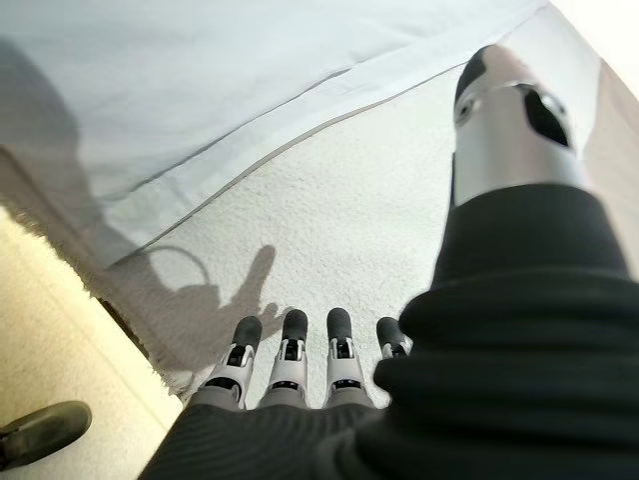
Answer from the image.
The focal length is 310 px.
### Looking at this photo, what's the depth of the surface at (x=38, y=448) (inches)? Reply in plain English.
16.6 in from the camera.

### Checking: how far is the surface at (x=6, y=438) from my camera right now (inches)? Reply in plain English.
That's 16.0 in.

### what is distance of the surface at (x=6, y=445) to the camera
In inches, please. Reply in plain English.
15.9 in.

